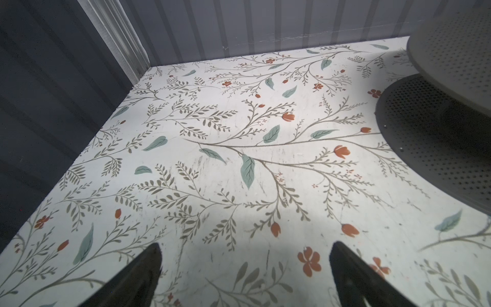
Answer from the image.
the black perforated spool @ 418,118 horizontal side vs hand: right
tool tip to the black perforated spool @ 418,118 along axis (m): 0.120
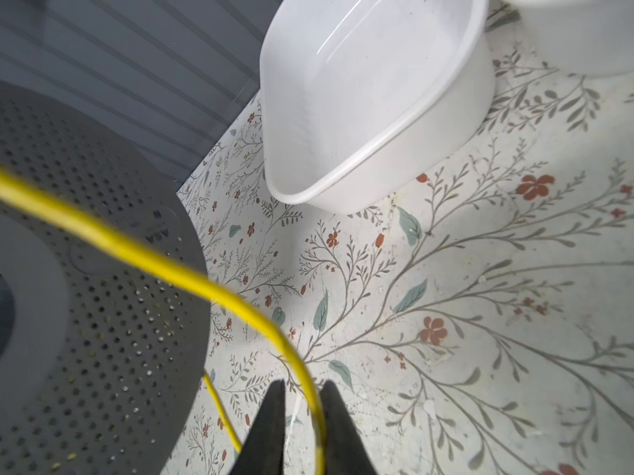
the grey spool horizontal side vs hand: left
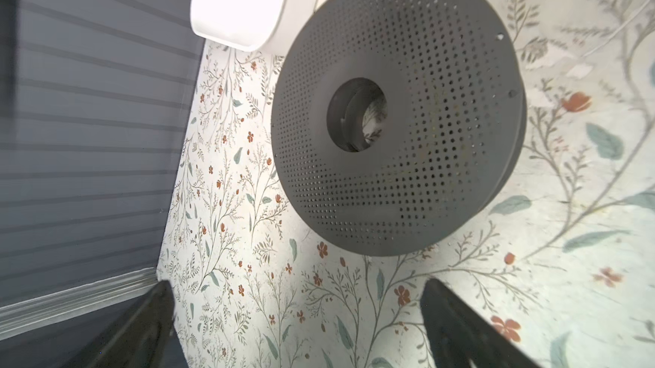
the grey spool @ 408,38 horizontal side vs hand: right
